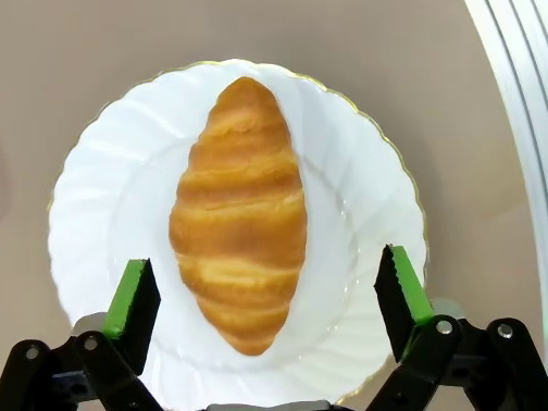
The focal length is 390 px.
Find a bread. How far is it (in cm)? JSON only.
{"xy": [239, 219], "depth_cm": 17.1}
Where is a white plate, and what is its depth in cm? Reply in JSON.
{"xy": [369, 175], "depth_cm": 19.8}
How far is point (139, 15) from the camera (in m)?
0.223
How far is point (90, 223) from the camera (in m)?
0.222
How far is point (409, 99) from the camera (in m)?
0.206
